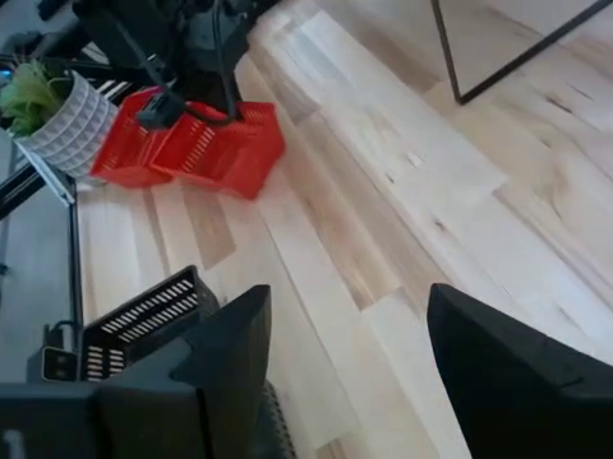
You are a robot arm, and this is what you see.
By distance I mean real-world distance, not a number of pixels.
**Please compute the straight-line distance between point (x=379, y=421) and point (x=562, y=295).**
16.5 cm

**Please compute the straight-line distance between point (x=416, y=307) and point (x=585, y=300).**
12.1 cm

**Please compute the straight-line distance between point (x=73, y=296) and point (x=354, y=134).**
43.1 cm

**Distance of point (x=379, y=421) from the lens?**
31.5 cm

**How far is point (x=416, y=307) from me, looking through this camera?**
34.5 cm

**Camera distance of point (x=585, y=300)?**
29.2 cm

